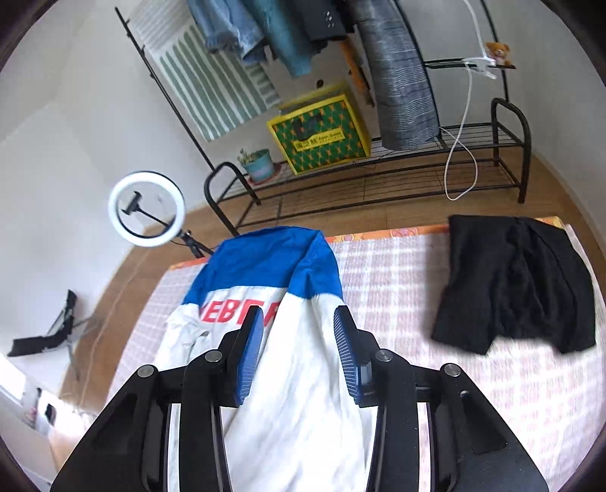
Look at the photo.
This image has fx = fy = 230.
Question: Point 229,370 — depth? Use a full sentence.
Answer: Point 229,370 has a depth from the camera of 7.0 cm.

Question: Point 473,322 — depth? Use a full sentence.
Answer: Point 473,322 has a depth from the camera of 20.9 cm.

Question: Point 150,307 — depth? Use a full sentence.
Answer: Point 150,307 has a depth from the camera of 63.6 cm.

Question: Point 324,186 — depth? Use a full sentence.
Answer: Point 324,186 has a depth from the camera of 117.4 cm.

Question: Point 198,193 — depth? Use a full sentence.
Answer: Point 198,193 has a depth from the camera of 180.0 cm.

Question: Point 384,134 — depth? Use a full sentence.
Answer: Point 384,134 has a depth from the camera of 58.7 cm.

